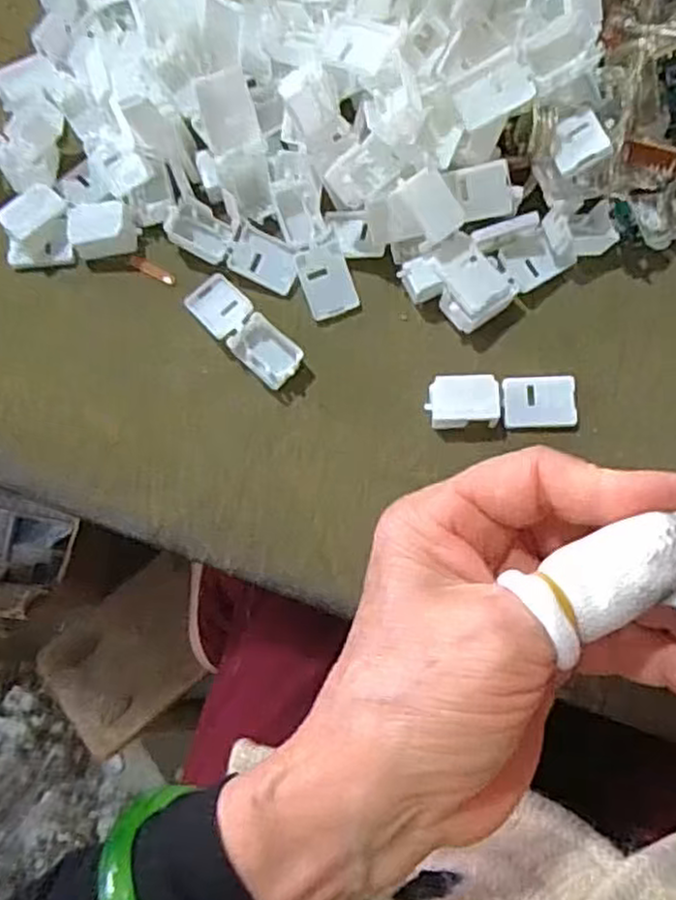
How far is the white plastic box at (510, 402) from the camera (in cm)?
27.0
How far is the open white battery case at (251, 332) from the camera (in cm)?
28.2
